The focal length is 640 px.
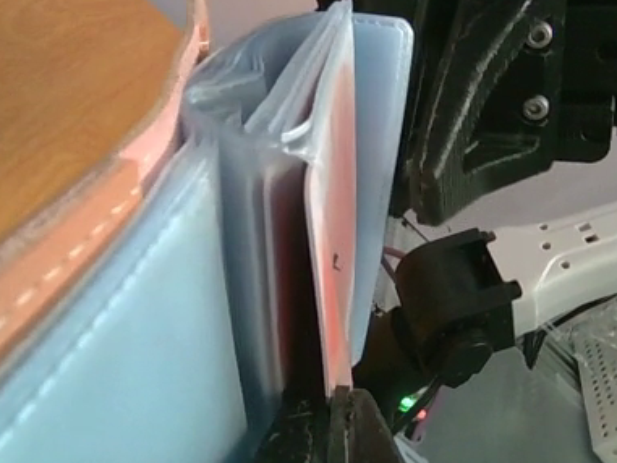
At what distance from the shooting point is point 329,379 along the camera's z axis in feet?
0.312

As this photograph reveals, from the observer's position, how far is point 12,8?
0.489m

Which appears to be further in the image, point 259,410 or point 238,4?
point 238,4

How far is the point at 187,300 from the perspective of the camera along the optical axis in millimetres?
79

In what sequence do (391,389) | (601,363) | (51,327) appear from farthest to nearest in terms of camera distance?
(601,363) → (391,389) → (51,327)

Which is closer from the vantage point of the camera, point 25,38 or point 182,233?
point 182,233

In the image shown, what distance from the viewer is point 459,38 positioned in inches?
5.58

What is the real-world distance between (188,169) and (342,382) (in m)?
0.045

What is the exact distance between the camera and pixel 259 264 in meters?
0.085

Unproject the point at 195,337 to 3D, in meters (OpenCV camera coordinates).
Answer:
(-0.014, 0.013, 0.081)

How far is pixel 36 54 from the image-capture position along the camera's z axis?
1.565 ft

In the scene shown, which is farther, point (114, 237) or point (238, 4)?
point (238, 4)

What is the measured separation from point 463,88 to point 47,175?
1.132 feet

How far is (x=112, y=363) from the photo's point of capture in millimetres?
69

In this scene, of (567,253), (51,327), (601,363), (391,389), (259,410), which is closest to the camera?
(51,327)

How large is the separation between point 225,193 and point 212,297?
1.4 cm

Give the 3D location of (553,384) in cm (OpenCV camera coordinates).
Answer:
(30.5, 19.1, 79.1)

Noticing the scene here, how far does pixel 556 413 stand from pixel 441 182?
0.708 m

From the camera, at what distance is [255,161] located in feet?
0.265

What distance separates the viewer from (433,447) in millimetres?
534

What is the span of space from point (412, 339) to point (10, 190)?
0.280 metres

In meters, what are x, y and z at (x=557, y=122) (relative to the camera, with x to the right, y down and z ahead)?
(0.075, -0.033, 0.187)

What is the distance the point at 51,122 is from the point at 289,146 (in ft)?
1.338
